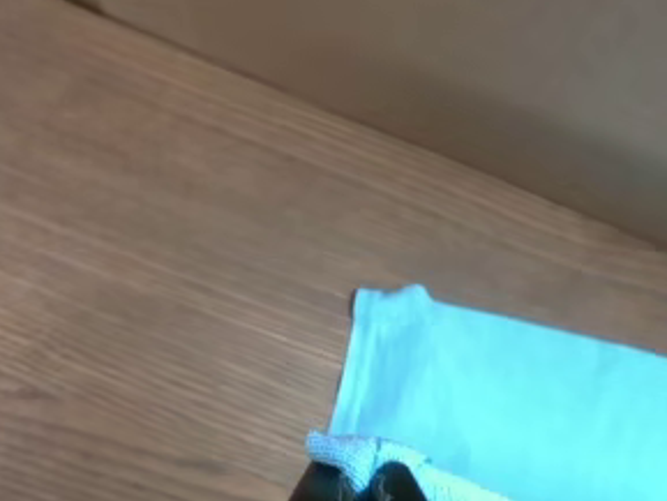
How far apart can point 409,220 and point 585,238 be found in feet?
0.43

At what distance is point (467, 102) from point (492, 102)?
0.02 metres

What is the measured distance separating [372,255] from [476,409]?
0.400 feet

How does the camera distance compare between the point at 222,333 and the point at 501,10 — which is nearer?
the point at 501,10

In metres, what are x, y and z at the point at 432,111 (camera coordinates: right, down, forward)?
(0.065, -0.091, 0.488)

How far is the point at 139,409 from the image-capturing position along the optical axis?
453mm

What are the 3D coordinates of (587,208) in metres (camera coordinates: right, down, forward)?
(0.181, -0.030, 0.526)

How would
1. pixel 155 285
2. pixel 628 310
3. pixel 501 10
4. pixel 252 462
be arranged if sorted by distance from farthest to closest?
pixel 628 310 > pixel 155 285 > pixel 252 462 > pixel 501 10

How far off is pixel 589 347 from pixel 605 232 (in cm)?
9.2

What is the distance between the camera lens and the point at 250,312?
1.588 feet

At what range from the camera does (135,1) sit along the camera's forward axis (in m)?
0.51

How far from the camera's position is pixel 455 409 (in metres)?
0.47

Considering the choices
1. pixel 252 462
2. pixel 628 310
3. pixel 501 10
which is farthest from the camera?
pixel 628 310

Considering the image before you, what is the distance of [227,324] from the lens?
1.572ft

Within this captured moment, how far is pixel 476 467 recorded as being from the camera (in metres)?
0.46

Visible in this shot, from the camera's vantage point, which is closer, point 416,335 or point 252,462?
point 252,462

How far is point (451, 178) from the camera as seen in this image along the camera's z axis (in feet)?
1.77

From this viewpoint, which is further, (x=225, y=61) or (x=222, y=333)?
(x=225, y=61)

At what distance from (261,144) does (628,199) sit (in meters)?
0.25

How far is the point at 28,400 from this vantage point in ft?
1.46

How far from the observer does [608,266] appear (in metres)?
0.53

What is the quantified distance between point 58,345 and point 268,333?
12.6 cm

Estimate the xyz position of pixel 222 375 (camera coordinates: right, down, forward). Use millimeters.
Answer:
(-68, 76, 467)
